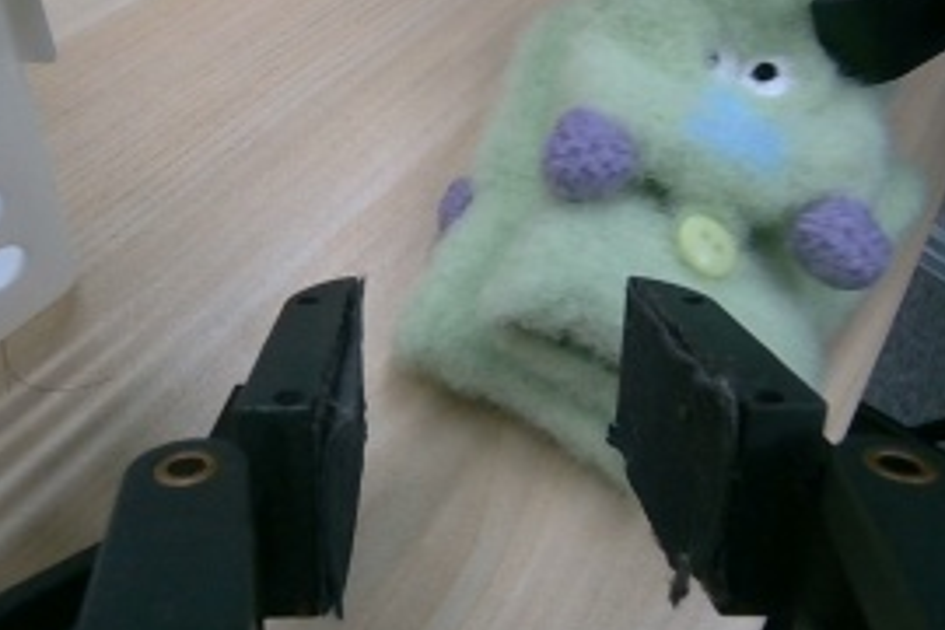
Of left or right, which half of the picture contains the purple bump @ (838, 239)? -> Right
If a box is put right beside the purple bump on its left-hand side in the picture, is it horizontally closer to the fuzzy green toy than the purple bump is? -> Yes
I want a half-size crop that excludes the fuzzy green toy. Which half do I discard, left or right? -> Right
